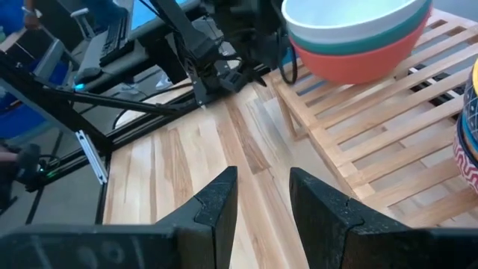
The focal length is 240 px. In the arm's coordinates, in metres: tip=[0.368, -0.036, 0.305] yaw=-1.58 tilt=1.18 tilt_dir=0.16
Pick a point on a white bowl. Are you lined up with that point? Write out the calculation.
White bowl: pixel (316, 19)
Where the gripper would land, going straight down: below the picture
Error right in the picture ≈ 0.070 m
Error up in the picture ≈ 0.277 m
Picture right, in the arm's axes = (cos(yaw), sin(yaw)) = (cos(-1.58), sin(-1.58)) = (-0.009, -1.000)
Picture up, in the arm's axes = (-sin(yaw), cos(yaw)) = (1.000, -0.009)
Move = error right × picture right + error up × picture up = 0.070 × (-0.009, -1.000) + 0.277 × (1.000, -0.009) = (0.276, -0.072) m
Target = tip + move = (0.368, -0.036) + (0.276, -0.072) = (0.644, -0.108) m
Distance to move = √(0.276² + (-0.072)²) = 0.285 m
Lined up (within 0.02 m)? 0.285 ≥ 0.02, so no
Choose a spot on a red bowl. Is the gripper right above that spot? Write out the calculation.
Red bowl: pixel (355, 68)
Where the gripper would land, going straight down: below the picture
Error right in the picture ≈ 0.089 m
Error up in the picture ≈ 0.180 m
Picture right, in the arm's axes = (cos(yaw), sin(yaw)) = (cos(-1.58), sin(-1.58)) = (-0.009, -1.000)
Picture up, in the arm's axes = (-sin(yaw), cos(yaw)) = (1.000, -0.009)
Move = error right × picture right + error up × picture up = 0.089 × (-0.009, -1.000) + 0.180 × (1.000, -0.009) = (0.179, -0.091) m
Target = tip + move = (0.368, -0.036) + (0.179, -0.091) = (0.547, -0.127) m
Distance to move = √(0.179² + (-0.091)²) = 0.201 m
Lined up (within 0.02 m)? 0.201 ≥ 0.02, so no
